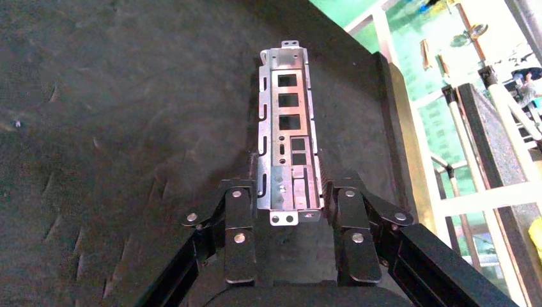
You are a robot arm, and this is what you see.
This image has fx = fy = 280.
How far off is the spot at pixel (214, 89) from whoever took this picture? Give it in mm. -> 186 millimetres
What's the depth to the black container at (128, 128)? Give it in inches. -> 5.6 inches
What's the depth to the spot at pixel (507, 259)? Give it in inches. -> 27.9 inches
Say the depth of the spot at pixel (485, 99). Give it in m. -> 1.078 metres
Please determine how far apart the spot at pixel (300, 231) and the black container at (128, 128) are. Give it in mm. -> 125 millimetres
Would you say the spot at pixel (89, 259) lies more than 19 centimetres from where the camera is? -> Nope
